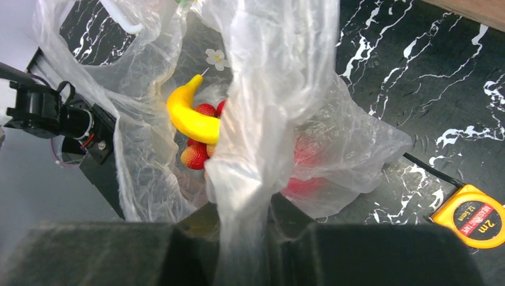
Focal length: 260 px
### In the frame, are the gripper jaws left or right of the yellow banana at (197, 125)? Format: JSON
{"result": "right"}

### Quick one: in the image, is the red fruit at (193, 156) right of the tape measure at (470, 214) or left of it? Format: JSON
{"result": "left"}

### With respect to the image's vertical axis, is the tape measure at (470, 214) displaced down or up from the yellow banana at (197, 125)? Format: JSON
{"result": "down"}

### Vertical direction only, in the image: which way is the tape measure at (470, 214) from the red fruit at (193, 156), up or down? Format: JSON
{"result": "down"}

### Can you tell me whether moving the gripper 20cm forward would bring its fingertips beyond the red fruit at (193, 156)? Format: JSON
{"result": true}

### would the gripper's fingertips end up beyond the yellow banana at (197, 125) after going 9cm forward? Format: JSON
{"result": false}

